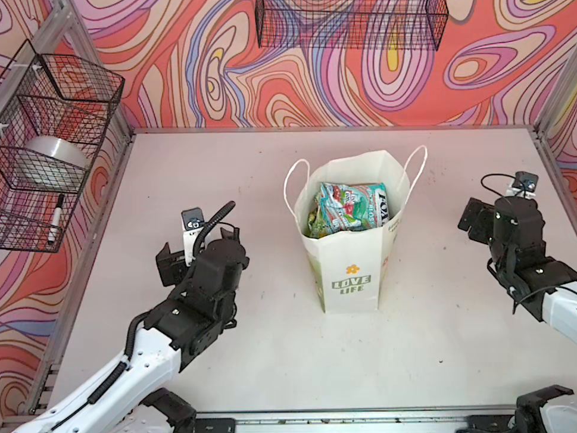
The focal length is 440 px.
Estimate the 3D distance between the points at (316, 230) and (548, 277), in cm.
38.8
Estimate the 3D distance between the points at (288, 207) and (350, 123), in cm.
62.0
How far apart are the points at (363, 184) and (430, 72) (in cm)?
45.6
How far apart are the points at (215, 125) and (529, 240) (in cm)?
88.6
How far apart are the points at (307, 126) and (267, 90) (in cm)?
16.6
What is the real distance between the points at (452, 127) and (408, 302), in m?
0.582
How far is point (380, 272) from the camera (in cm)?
79.6
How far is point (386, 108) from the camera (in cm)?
123.6
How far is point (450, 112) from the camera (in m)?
1.253
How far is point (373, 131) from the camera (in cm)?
127.2
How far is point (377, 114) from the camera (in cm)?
125.5
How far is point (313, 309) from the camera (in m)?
0.907
